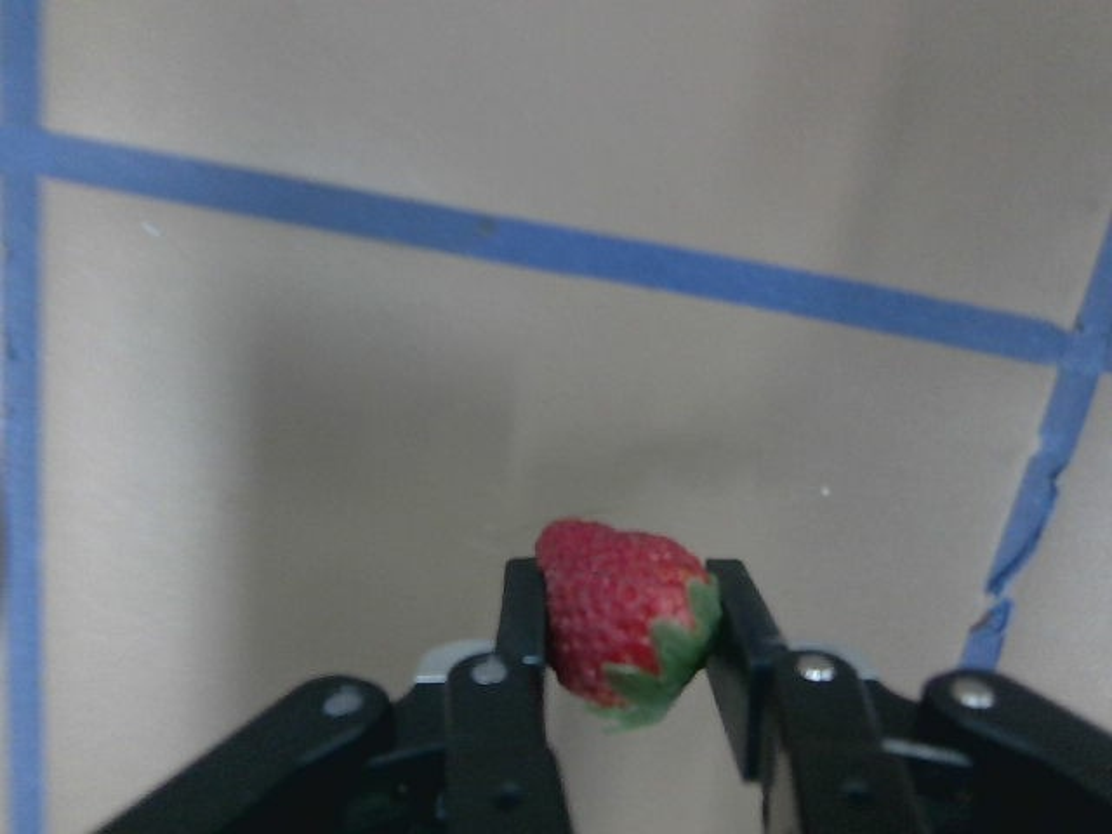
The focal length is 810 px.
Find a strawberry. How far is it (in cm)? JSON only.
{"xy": [635, 608], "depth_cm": 13.6}
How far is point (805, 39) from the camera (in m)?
0.167
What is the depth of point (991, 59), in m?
0.168
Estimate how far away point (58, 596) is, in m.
0.201
